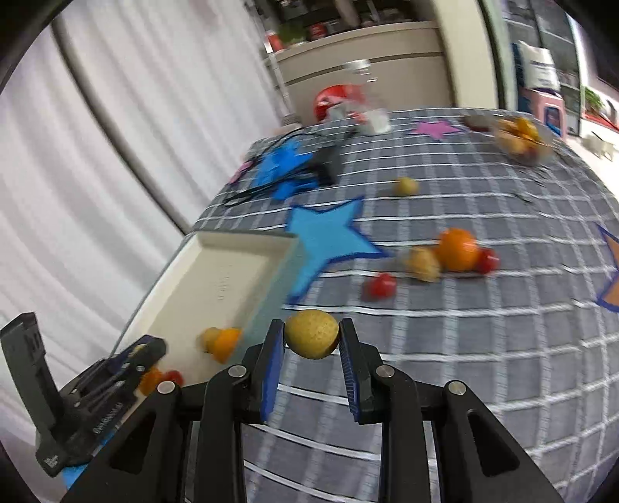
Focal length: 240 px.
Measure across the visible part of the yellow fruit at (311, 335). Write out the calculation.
Actual span ≈ 2.4 cm
Endpoints: (311, 309), (311, 359)
Span in the image = 359 − 309 = 50 px
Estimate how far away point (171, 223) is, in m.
0.671
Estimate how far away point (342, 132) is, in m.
0.473
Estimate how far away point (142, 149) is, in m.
0.546
